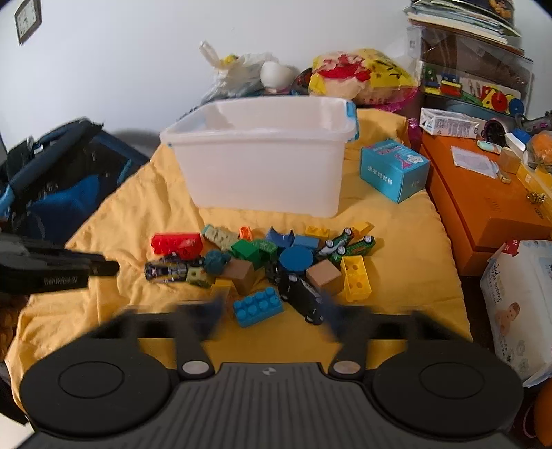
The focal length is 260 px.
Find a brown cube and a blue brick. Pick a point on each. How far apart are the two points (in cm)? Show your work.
Brown cube: at (324, 276), depth ~ 24.7 cm
Blue brick: at (255, 307), depth ~ 23.7 cm
Difference across the image ~ 7.3 cm
Depth difference = 24.7 - 23.7 = 1.0 cm
Straight-line distance = sqrt(difference across the image**2 + depth difference**2) = sqrt(7.3**2 + 1.0**2) = 7.4 cm
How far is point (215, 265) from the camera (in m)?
0.26
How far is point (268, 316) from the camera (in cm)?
24.4
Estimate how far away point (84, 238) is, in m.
0.35
